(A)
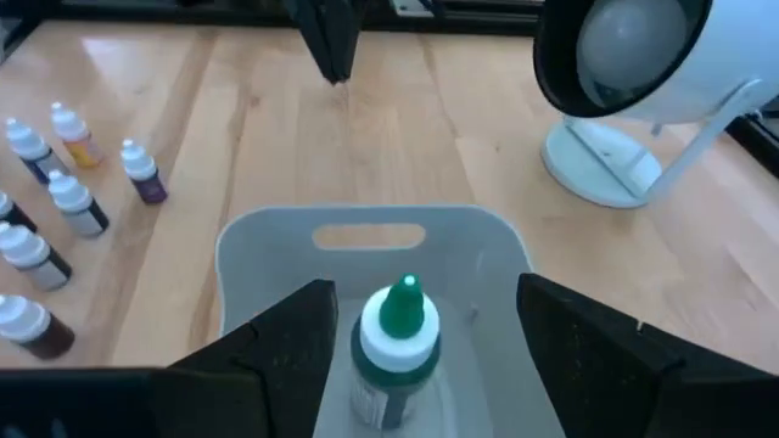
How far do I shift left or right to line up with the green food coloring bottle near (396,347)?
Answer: 9 mm to the left.
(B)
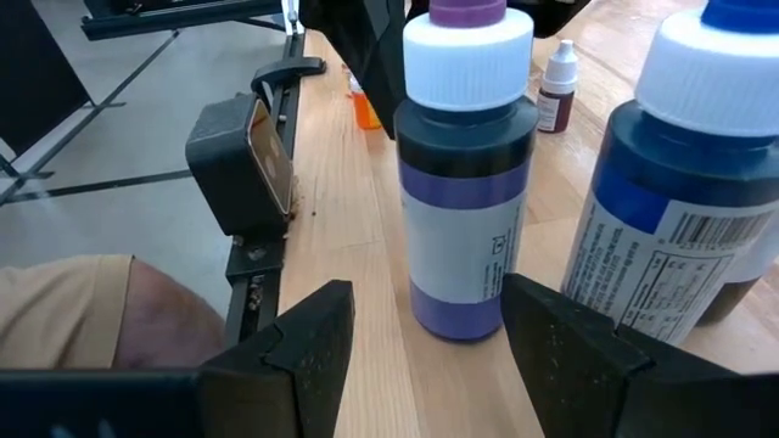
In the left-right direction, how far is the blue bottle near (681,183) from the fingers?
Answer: 44 mm to the right.
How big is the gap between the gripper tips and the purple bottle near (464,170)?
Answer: 37 mm.
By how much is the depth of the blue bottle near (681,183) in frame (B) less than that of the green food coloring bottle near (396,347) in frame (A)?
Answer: 55 mm.
